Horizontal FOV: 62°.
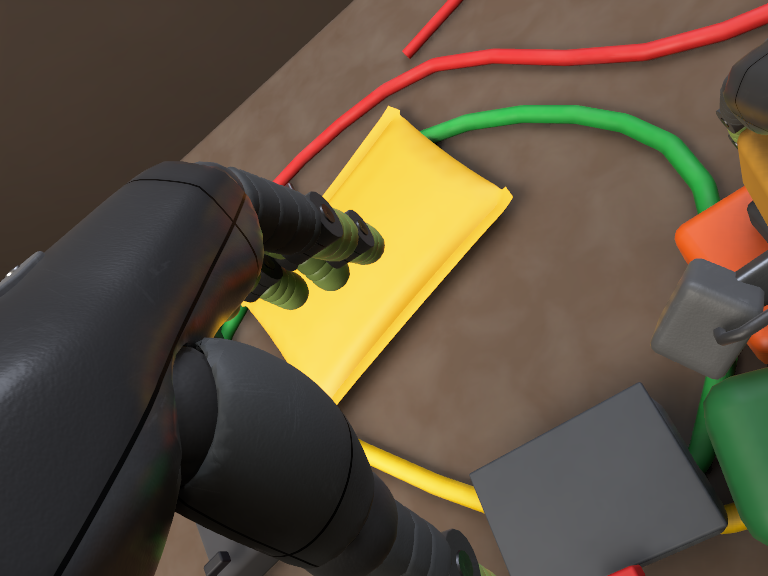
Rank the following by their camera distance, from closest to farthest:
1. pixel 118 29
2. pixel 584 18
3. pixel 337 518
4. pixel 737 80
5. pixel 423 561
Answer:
pixel 337 518, pixel 423 561, pixel 737 80, pixel 584 18, pixel 118 29

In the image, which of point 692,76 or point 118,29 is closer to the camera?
point 692,76

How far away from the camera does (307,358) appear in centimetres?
59.2

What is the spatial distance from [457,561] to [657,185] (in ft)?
1.354

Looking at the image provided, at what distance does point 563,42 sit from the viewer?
0.573 metres

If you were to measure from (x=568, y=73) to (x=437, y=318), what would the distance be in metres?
0.244

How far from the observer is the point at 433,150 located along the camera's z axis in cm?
59.5

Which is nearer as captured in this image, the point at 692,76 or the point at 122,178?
the point at 692,76

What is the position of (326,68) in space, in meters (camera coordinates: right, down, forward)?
(-0.068, -0.261, 0.758)

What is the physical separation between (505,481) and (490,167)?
0.282 metres

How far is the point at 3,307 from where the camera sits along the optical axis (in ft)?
0.287

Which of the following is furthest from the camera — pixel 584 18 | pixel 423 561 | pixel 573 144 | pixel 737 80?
pixel 584 18

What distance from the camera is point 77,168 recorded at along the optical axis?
70.29 inches

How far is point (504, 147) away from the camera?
57.4 cm

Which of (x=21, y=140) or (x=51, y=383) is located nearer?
(x=51, y=383)

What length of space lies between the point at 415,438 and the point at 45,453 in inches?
18.75

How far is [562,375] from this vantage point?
477mm

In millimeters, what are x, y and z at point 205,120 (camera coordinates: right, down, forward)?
(-502, -471, 1791)

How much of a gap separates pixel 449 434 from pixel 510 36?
0.379 metres

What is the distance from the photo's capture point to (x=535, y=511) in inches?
16.05

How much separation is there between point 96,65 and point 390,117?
1.220m

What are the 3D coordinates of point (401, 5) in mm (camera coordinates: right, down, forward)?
(20, -318, 717)

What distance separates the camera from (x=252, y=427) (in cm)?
9.7
